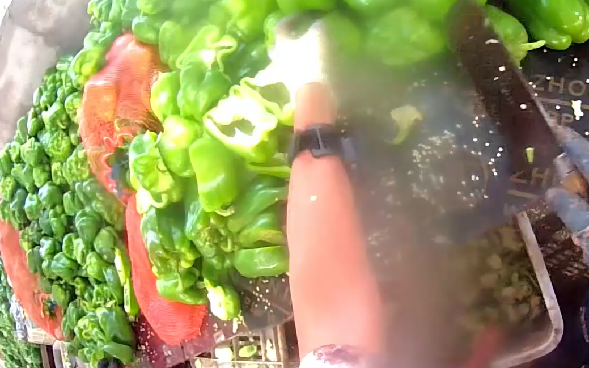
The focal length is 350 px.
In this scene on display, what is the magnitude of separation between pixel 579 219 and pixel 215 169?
41.8cm

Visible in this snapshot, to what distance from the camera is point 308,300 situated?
24.8 centimetres

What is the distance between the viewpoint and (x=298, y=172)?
30.7 centimetres

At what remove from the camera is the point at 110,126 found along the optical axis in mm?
684

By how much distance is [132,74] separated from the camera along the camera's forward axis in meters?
0.693

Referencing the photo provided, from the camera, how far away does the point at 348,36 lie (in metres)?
0.449

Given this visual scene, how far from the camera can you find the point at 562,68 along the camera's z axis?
1.044 ft

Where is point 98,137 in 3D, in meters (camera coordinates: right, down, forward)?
(-0.459, -0.090, 0.702)

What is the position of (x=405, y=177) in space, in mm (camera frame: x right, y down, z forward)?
(136, -8, 414)

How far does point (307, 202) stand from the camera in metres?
0.285

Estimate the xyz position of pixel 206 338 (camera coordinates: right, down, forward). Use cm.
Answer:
(-18.4, 28.5, 60.5)

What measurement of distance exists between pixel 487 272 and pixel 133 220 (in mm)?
724

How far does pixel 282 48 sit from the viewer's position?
0.408 m

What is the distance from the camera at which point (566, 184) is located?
20.2 centimetres
